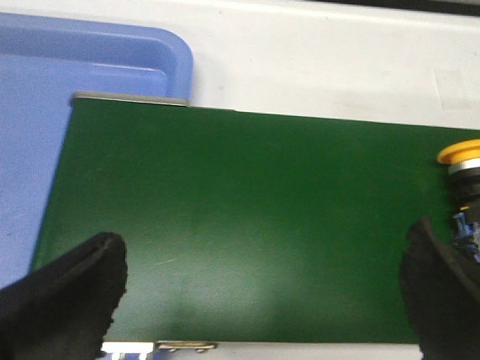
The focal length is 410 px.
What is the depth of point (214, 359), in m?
0.287
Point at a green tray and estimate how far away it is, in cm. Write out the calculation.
Location: (262, 224)
Edge pixels: (277, 340), (296, 117)
Size in the image = √((296 − 277)² + (340 − 117)²) = 224 px
True size ≈ 14.9 cm
Depth = focal length × true size / size in the image = 410 × 14.9 / 224 = 27.3 cm
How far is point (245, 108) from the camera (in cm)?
36.8
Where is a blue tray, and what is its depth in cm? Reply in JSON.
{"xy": [53, 57], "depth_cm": 35.6}
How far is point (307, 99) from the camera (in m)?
0.381
